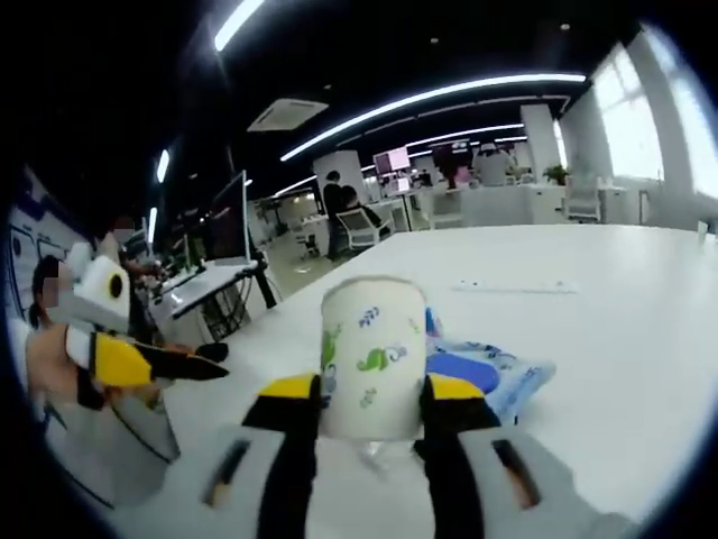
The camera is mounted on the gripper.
Camera-to-white paper cup seen at (370, 357) range?

~97 mm

Looking at this photo, is the spot at pixel (331, 376) or the spot at pixel (419, 274) farther from where the picture was taken?

the spot at pixel (419, 274)

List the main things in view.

Patterned cup, gripper fingers, wipes-like packet, white tables, chairs, monitors, people, ceiling lights, windows

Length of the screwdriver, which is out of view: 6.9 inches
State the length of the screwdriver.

The screwdriver is 6.9 inches long.

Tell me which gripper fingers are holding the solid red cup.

The cup between the black and yellow gripper fingers is not solid red; it is white with green and blue designs.

Give the 3D distance separating the spot at pixel (550, 204) and the white paper cup seen at (370, 357).

~3217 mm

Does the camera see the spot at pixel (468, 100) at a greater distance than the spot at pixel (456, 432)?

yep

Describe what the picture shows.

A gripper holds a patterned cup at a white table in an open office, with people, desks and screens in the background.

